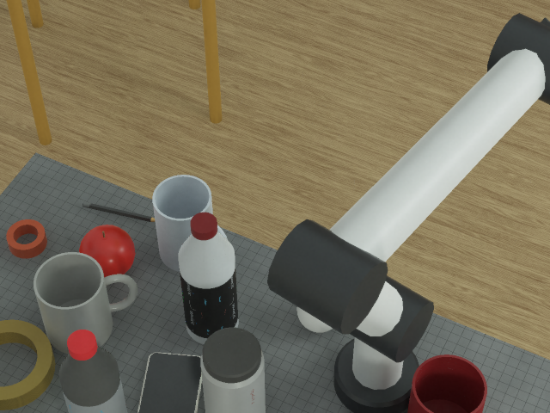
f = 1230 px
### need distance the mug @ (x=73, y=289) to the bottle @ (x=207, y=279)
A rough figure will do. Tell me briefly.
roughly 0.2 m

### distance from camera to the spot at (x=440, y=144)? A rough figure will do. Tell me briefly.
Maybe 1.2 m.

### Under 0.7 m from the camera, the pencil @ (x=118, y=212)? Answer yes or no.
no

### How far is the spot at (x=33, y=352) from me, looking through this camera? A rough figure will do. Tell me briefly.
Its depth is about 1.5 m.

